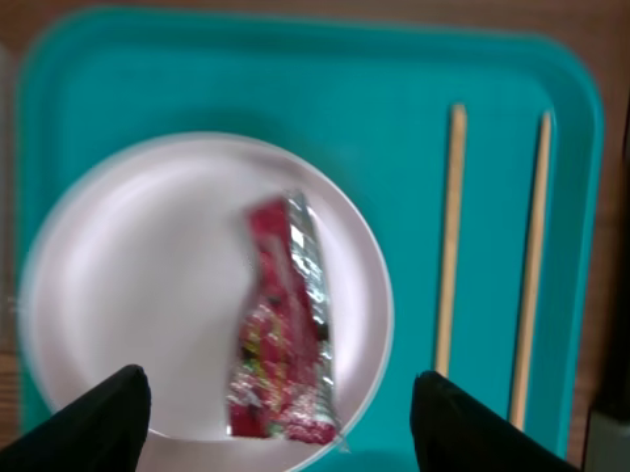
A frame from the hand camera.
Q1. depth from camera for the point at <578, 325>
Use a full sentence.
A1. Seen from the camera, the point at <578, 325> lies at a depth of 25.2 cm.

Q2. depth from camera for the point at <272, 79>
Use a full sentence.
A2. Seen from the camera, the point at <272, 79> lies at a depth of 22.9 cm.

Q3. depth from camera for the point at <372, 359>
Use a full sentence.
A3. Seen from the camera, the point at <372, 359> lies at a depth of 23.3 cm.

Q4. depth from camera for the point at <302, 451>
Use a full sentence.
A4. Seen from the camera, the point at <302, 451> lies at a depth of 23.4 cm.

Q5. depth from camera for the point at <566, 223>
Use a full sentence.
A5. Seen from the camera, the point at <566, 223> lies at a depth of 25.1 cm.

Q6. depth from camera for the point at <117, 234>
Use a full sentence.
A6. Seen from the camera, the point at <117, 234> lies at a depth of 21.8 cm.

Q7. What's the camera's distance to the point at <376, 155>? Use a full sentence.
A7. The point at <376, 155> appears at a camera distance of 24.1 cm.

